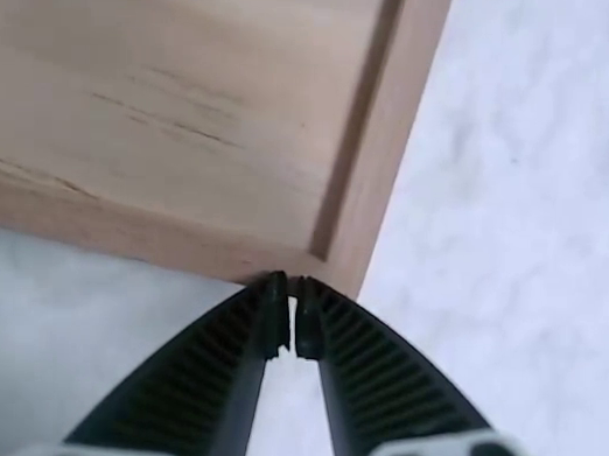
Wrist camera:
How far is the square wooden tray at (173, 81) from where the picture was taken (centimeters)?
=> The square wooden tray at (173, 81) has a depth from the camera of 12.0 cm.
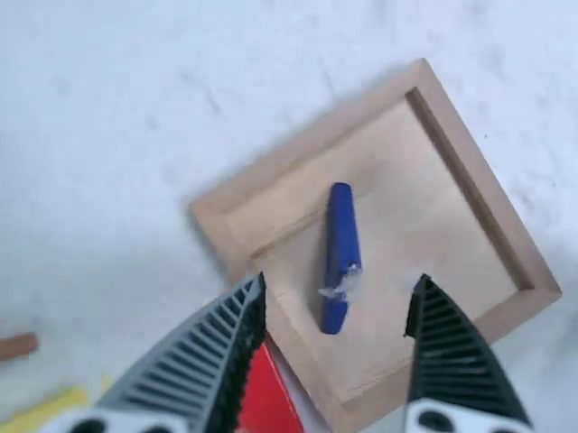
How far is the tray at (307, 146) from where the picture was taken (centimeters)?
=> The tray at (307, 146) has a depth from the camera of 17.5 cm.
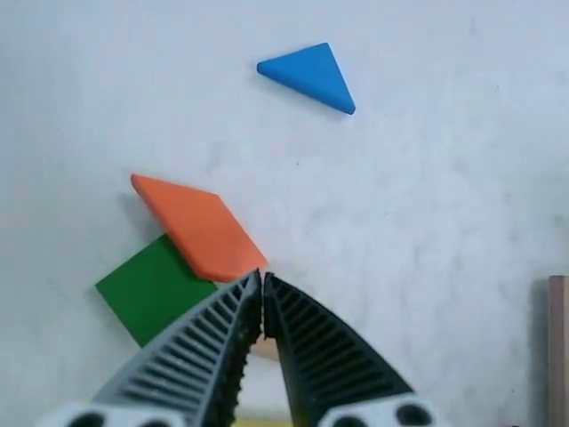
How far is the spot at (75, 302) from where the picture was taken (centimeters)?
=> The spot at (75, 302) has a depth from the camera of 15.8 cm.
